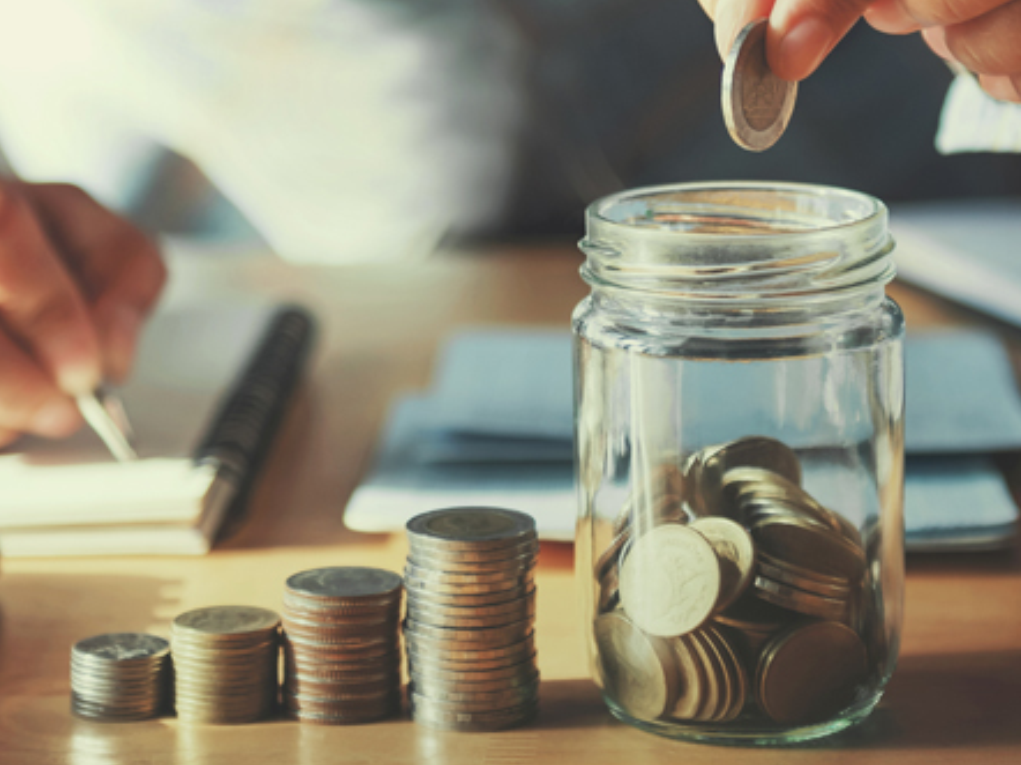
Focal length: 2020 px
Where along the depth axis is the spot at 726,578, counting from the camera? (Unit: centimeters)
About 34.0 centimeters

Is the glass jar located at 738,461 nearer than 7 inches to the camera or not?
No

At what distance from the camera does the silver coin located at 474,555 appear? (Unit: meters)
About 0.353 meters

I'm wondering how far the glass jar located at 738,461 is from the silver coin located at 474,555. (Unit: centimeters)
About 4.9 centimeters

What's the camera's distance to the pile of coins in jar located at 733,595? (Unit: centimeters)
About 34.0 centimeters

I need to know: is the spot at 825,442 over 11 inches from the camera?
Yes

